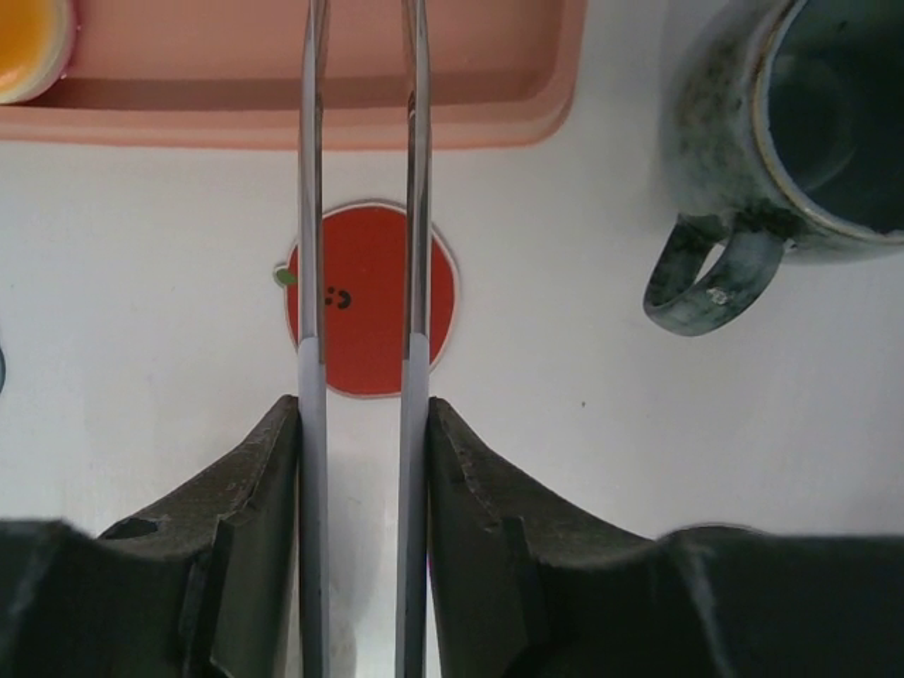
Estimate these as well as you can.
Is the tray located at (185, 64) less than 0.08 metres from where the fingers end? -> no
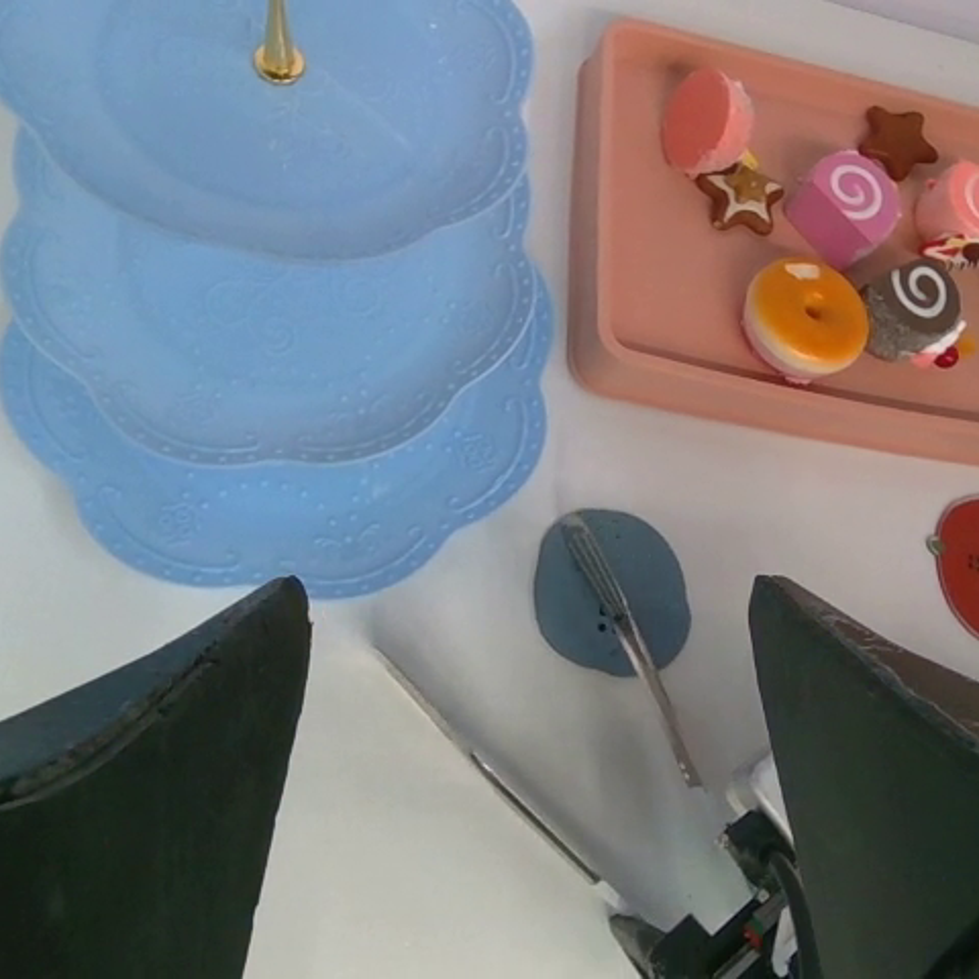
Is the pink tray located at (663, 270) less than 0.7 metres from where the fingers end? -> yes
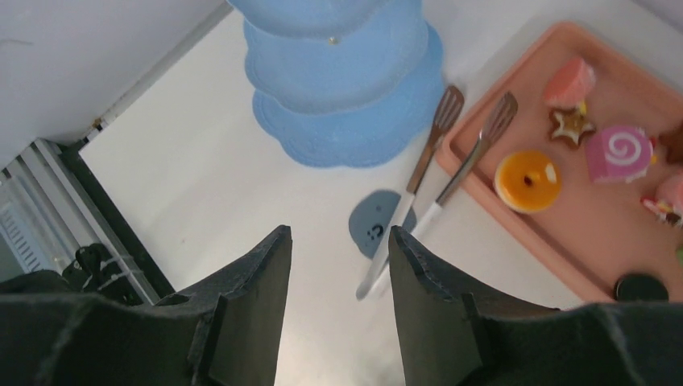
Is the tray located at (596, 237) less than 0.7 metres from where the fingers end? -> yes
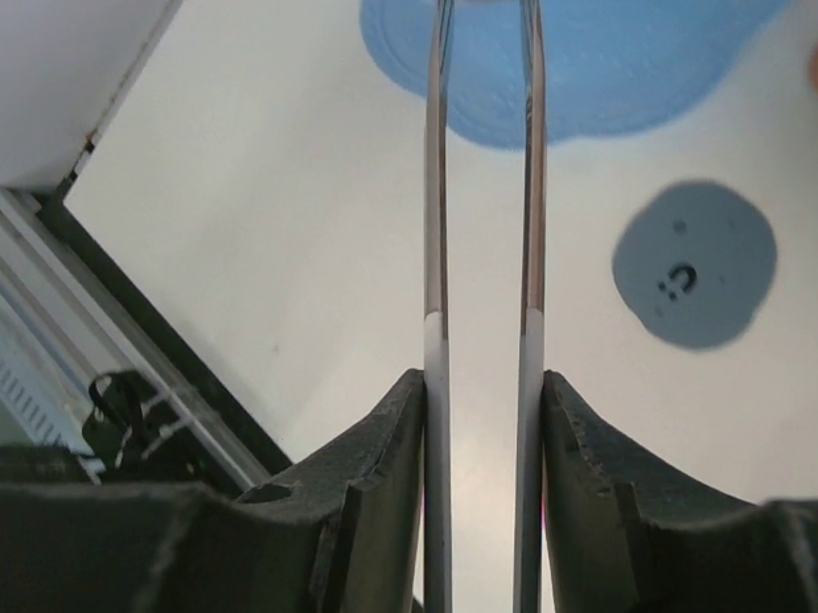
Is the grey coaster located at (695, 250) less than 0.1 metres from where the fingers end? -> no
